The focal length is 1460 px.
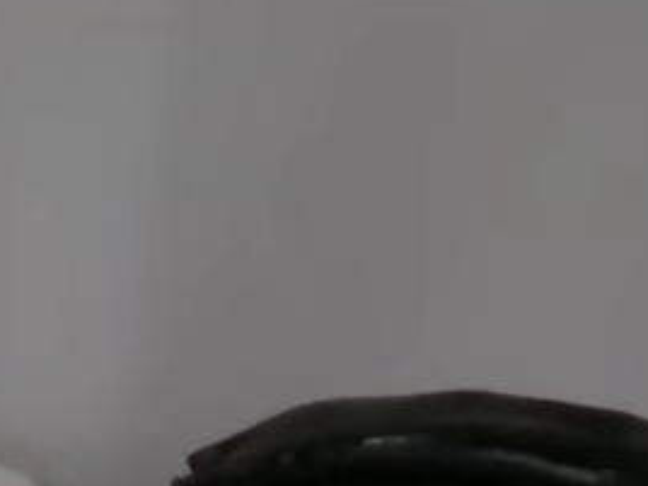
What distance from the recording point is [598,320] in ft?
1.528

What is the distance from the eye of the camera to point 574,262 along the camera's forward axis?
468mm

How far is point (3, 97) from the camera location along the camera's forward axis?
2.032 ft

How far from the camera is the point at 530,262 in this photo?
1.567 ft

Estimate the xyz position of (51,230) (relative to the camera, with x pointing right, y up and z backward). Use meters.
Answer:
(-0.108, 0.005, -0.611)

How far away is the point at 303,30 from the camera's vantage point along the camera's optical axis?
52.2 centimetres

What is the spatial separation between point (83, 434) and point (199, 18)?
17.8cm

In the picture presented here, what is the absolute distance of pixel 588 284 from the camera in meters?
0.466

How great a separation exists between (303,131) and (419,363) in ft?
0.306

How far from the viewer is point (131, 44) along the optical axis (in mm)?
574

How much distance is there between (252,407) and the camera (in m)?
0.557

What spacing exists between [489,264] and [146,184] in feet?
0.511

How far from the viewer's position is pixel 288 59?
1.731 feet

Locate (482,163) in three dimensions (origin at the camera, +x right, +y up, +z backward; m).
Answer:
(0.052, 0.026, -0.484)

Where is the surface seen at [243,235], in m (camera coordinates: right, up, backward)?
(-0.030, 0.003, -0.551)

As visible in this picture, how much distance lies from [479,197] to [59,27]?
0.203 meters

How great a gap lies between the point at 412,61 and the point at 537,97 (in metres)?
0.050
